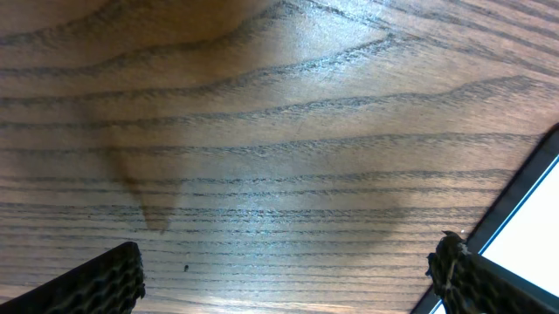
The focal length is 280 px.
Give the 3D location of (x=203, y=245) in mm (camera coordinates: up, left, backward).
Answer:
(-35, 31, -113)

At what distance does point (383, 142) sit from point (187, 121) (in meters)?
0.067

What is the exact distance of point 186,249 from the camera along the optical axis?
0.372ft

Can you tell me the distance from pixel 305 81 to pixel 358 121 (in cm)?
2.3

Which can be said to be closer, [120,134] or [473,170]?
[120,134]

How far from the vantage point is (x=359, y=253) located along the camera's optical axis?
0.124 meters

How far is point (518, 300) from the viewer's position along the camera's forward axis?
60 millimetres

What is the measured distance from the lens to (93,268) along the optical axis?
2.89 inches

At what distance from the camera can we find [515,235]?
0.124 meters

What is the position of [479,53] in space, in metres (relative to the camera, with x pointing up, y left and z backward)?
(0.033, -0.063, -0.089)

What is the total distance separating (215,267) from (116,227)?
1.64 inches

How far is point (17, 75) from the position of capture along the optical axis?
0.079m

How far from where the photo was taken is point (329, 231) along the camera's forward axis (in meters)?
0.116

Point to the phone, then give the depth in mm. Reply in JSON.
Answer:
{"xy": [534, 235], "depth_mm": 124}

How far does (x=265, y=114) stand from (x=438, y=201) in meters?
0.080

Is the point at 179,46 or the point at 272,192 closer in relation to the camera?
the point at 179,46

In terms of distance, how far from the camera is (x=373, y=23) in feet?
0.268

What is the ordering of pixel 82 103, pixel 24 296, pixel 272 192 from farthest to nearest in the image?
pixel 272 192
pixel 82 103
pixel 24 296
